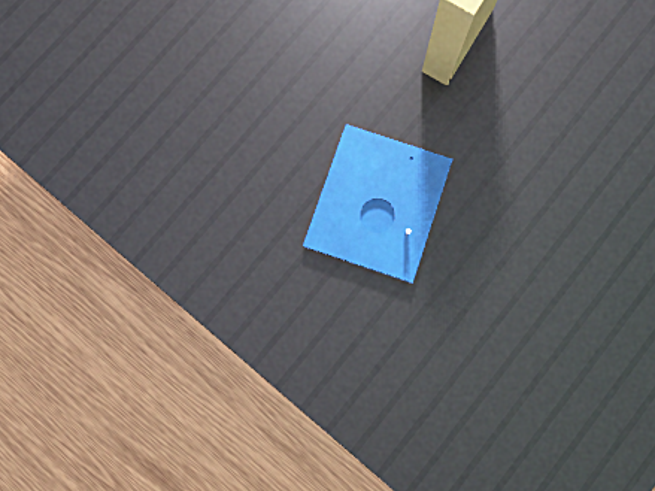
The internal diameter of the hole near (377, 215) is 4.4 cm.
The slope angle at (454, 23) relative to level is 90 degrees.
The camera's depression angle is 83 degrees.
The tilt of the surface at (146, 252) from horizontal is 0 degrees.
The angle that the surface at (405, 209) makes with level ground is 0 degrees.
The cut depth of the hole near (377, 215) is 0.7 cm.
